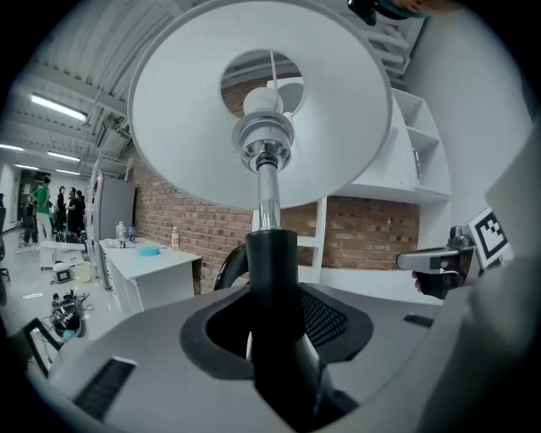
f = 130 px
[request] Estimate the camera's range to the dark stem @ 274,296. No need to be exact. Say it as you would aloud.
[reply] seventy-eight millimetres
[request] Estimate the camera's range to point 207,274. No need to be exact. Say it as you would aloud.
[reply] nine hundred fifty-one millimetres
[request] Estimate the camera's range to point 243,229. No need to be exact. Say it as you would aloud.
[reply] eight hundred seventy-seven millimetres
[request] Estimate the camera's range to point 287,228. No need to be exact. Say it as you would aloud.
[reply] seven hundred ninety-five millimetres
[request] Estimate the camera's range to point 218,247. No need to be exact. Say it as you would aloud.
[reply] nine hundred twenty-eight millimetres
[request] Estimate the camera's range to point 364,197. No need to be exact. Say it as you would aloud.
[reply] six hundred five millimetres
